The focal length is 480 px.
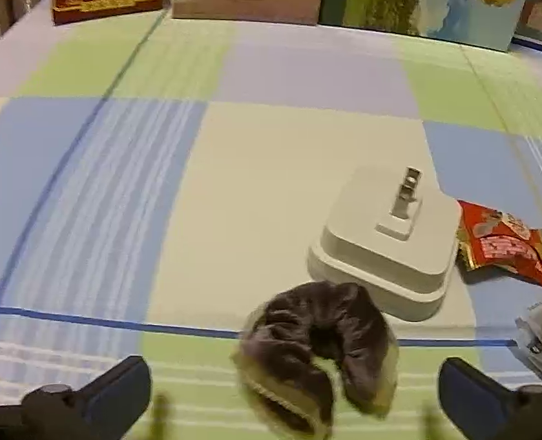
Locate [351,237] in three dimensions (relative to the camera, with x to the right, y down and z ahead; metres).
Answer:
(0.033, 0.007, 0.196)

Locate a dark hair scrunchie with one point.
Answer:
[318,353]

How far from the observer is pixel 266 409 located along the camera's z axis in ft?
0.56

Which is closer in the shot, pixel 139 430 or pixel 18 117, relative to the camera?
pixel 139 430

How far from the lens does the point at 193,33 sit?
0.39 m

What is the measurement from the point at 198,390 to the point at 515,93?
1.169ft

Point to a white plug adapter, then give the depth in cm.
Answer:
(389, 250), 19.3 cm

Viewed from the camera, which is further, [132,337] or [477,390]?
[132,337]

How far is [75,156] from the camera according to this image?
0.870ft

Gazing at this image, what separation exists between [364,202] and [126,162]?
13.6 cm

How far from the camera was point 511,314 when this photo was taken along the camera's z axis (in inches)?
8.22

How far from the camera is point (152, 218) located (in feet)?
0.77

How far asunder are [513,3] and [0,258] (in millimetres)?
473

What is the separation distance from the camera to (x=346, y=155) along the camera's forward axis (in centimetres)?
28.3

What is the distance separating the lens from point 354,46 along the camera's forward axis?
0.40 m

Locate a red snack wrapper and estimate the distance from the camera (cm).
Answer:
[502, 243], 21.2 cm

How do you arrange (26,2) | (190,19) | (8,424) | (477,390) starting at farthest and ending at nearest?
1. (26,2)
2. (190,19)
3. (477,390)
4. (8,424)

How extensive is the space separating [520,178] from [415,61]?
0.16 m

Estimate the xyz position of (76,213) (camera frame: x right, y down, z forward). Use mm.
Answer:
(-100, -4, 233)

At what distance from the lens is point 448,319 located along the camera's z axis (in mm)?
205
